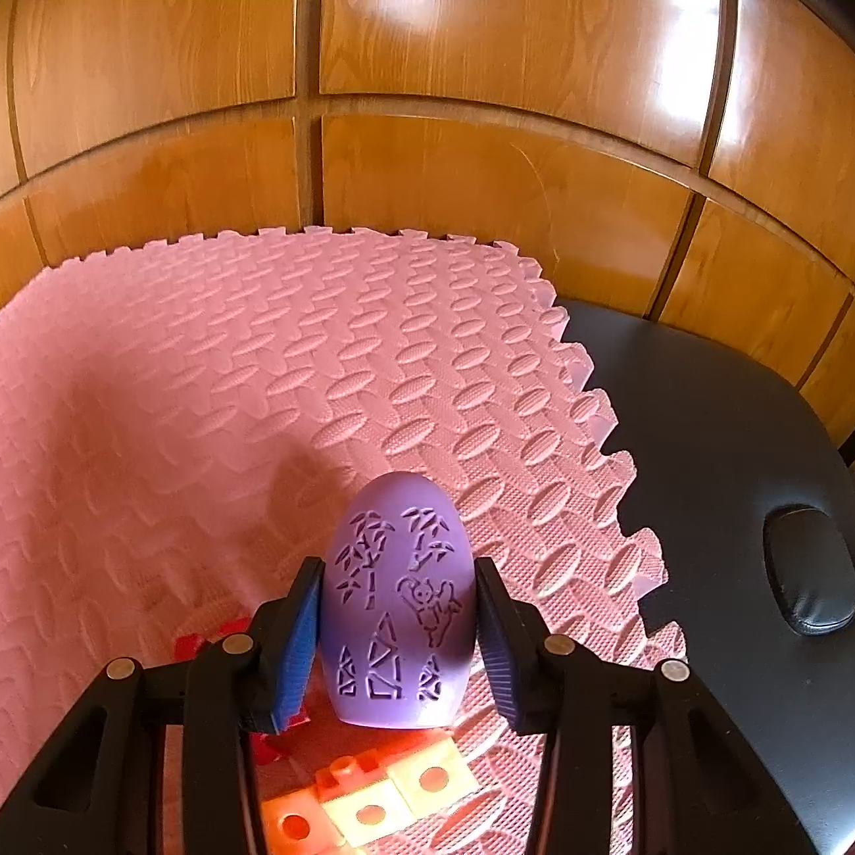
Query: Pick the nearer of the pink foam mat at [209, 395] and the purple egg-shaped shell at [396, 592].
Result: The purple egg-shaped shell
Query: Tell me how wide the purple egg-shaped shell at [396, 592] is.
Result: About 0.041 m
